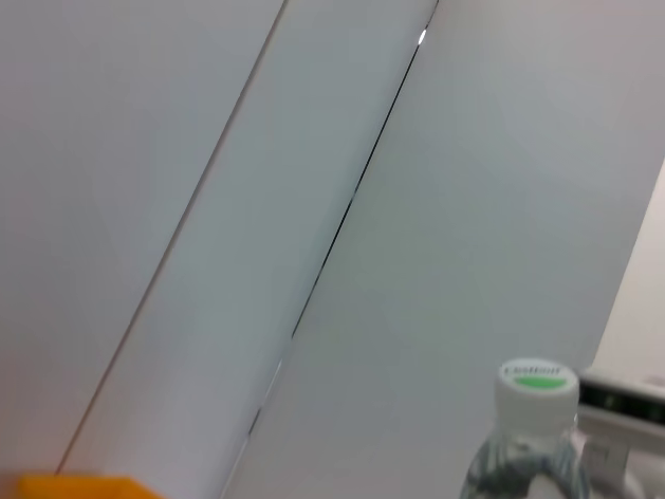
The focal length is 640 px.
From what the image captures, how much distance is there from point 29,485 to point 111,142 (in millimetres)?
263

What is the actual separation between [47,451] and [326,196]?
47.4 cm

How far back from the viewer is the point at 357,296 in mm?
931

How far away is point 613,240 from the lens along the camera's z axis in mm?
867

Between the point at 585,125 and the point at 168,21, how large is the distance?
63.8 centimetres

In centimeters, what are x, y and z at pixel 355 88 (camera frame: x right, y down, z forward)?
(3.0, -21.0, 84.0)

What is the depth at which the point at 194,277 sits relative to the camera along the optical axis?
63.8 cm

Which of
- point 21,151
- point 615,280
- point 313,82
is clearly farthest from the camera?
point 615,280

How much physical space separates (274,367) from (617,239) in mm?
498

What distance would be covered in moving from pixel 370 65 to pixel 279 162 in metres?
0.232

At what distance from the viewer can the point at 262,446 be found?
2.995ft

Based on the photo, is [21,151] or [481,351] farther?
[481,351]

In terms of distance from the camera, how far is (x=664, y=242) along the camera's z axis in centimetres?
291.0

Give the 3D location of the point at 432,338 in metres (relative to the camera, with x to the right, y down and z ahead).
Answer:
(0.139, 0.124, 0.892)

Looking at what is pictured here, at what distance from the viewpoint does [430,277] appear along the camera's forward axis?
91.2cm

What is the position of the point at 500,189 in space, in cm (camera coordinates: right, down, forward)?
(23.8, -8.5, 91.9)

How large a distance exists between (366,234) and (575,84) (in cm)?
36.6

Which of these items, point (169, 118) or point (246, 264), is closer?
point (169, 118)

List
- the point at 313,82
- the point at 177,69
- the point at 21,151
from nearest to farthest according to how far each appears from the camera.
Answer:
the point at 21,151, the point at 177,69, the point at 313,82

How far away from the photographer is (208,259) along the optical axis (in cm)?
65.1

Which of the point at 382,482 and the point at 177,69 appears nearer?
the point at 177,69

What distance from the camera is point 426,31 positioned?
1012mm

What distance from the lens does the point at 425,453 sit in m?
0.861
